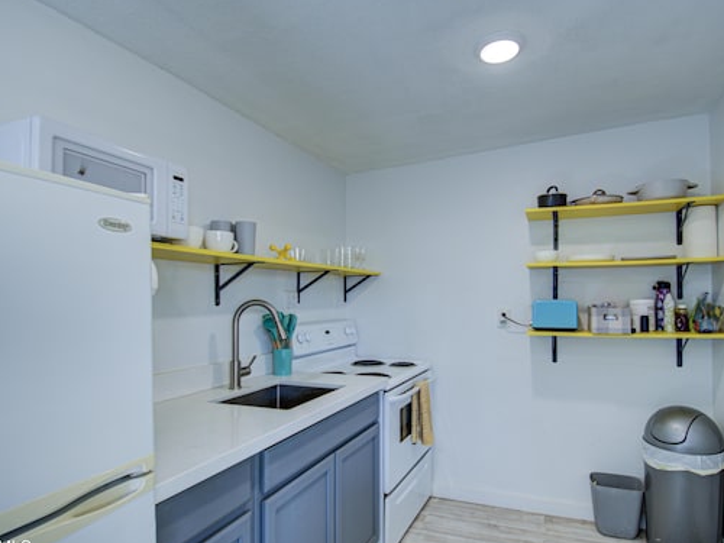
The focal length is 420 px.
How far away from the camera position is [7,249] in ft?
2.44

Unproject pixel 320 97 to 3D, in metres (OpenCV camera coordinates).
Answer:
(-0.20, -0.86, 2.11)

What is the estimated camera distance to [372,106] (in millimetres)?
2192

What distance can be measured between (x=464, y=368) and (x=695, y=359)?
4.34 ft

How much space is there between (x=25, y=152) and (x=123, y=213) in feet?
1.81

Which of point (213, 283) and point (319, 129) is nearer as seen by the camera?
point (213, 283)

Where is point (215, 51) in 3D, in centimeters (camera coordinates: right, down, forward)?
(-58, -88, 173)

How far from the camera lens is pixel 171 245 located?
161 centimetres

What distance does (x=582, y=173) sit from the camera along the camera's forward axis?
8.27 ft

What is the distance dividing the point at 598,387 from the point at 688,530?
2.52ft

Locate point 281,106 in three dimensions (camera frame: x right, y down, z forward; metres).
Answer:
(-0.41, -0.85, 2.21)

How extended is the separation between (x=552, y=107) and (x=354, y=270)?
59.1 inches

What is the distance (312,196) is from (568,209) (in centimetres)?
164

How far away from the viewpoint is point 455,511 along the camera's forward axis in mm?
2671

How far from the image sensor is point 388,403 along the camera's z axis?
2.21m

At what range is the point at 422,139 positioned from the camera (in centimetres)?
263

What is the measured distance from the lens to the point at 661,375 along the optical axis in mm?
2302

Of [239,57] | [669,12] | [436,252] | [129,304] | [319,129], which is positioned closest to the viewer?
[129,304]

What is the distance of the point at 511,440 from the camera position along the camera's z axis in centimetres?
268

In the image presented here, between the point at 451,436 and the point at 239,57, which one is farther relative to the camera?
the point at 451,436

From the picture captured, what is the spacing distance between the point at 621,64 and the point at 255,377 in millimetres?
2311

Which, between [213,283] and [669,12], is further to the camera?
[213,283]

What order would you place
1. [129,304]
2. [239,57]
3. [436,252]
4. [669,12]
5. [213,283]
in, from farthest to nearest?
1. [436,252]
2. [213,283]
3. [239,57]
4. [669,12]
5. [129,304]
